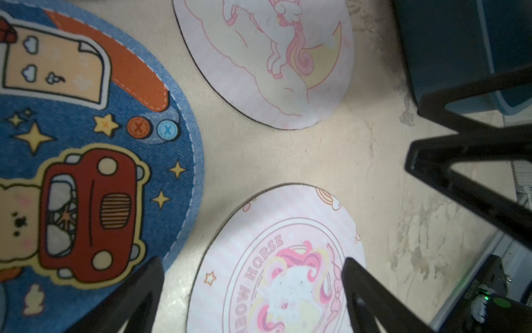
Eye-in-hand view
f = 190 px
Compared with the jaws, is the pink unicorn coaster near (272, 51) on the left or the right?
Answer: I'd say right.
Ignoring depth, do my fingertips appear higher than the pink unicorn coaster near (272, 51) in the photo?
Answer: No.
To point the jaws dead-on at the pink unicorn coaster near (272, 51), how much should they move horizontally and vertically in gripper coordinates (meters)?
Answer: Shift 0.013 m right and 0.095 m up.
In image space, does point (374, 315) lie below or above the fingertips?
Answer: In the picture, point (374, 315) is below the fingertips.
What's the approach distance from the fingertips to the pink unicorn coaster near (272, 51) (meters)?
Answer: The pink unicorn coaster near (272, 51): 0.121 m.
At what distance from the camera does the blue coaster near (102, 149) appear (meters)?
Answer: 0.110 m, roughly.
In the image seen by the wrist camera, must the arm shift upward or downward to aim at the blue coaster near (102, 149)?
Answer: The answer is up.
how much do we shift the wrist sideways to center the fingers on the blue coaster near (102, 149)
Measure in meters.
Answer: 0.092 m left, roughly.
